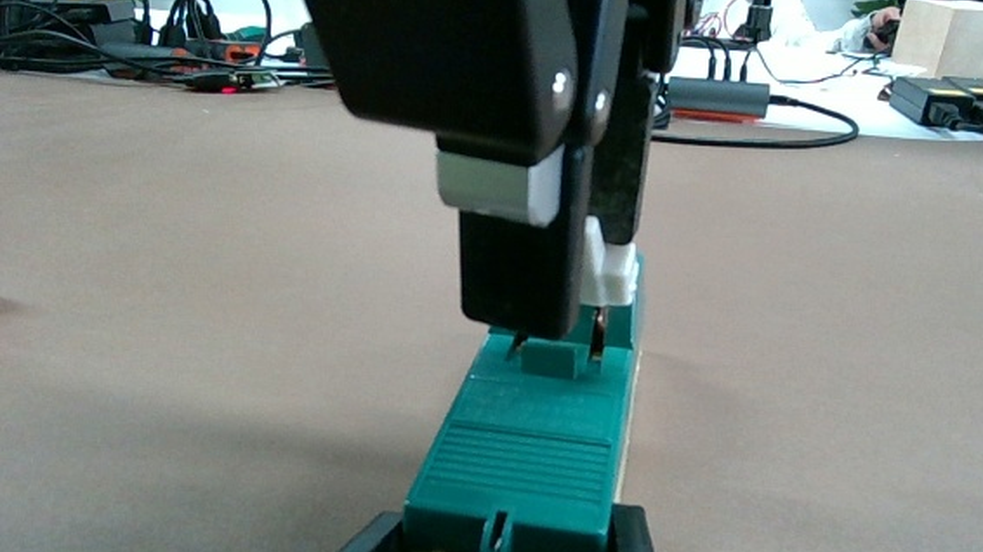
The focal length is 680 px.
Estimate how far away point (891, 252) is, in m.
0.344
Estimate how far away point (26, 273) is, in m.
0.291
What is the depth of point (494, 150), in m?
0.108
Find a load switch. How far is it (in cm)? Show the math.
Pixel: (530, 459)
Opposite edges: (434, 442), (622, 465)
Span in pixels = √((622 - 434)² + (465 - 442)²) = 189 px
True span ≈ 4.3 cm
Depth = focal length × true span / span in pixels = 680 × 4.3 / 189 = 15.5 cm
